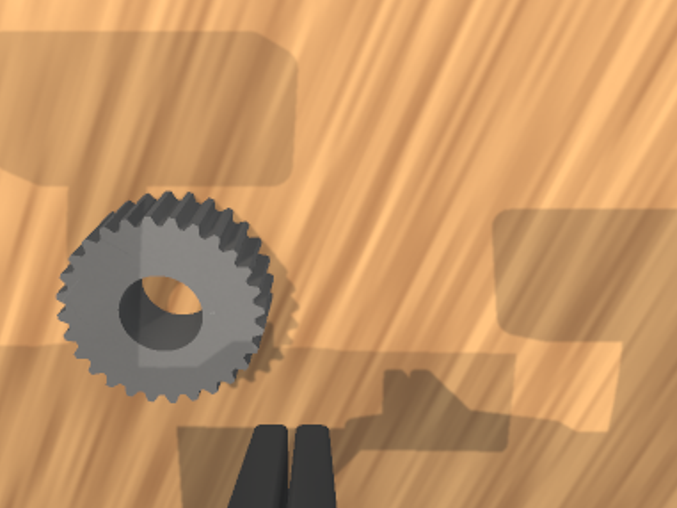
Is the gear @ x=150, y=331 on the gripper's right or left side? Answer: That's left.
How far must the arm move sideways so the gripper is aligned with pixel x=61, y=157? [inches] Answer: It comes to 2.0 in left.
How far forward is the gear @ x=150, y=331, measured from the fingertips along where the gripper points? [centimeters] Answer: Roughly 4.9 cm.
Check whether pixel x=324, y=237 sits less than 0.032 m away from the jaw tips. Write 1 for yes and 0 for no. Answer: 0
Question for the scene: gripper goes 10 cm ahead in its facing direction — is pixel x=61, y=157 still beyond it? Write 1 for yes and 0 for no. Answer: 0
